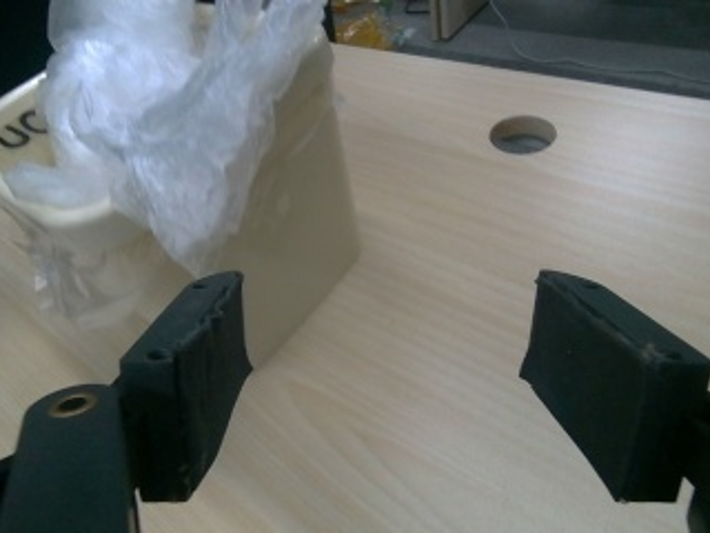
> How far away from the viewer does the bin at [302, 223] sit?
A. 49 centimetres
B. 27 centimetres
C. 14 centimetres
B
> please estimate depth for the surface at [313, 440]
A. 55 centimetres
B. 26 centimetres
B
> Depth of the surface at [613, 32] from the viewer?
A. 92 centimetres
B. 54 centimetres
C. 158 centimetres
C
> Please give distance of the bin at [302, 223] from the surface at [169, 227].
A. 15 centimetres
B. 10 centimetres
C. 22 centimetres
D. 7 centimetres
B
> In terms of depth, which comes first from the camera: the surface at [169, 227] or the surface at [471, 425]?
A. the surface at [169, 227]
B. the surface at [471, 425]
A
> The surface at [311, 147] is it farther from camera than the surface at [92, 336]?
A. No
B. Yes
A
